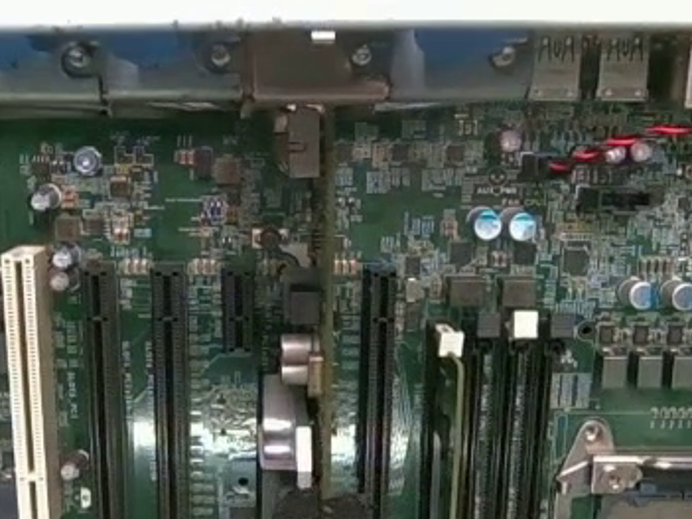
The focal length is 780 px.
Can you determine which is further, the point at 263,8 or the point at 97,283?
the point at 97,283

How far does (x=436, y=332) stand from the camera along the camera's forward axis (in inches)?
8.81

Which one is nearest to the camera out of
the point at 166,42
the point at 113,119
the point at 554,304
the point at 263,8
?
the point at 263,8

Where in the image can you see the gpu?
(314, 389)

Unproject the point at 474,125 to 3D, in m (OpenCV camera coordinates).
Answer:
(0.036, -0.038, 0.227)

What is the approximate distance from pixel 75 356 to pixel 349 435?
0.284 ft

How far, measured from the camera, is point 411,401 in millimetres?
238

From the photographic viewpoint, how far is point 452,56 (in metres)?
0.112

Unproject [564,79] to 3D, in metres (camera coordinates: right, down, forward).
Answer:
(0.057, -0.047, 0.212)

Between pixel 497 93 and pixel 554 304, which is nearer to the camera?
pixel 497 93

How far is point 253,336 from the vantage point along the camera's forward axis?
22.5 cm

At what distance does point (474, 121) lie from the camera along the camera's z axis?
0.744ft

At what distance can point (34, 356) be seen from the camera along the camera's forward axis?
8.44 inches

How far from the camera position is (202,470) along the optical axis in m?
0.236

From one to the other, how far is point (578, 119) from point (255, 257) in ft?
0.329

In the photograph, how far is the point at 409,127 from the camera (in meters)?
0.225

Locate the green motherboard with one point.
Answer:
(430, 194)

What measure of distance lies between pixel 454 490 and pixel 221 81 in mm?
157

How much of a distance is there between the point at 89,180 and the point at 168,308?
0.044m
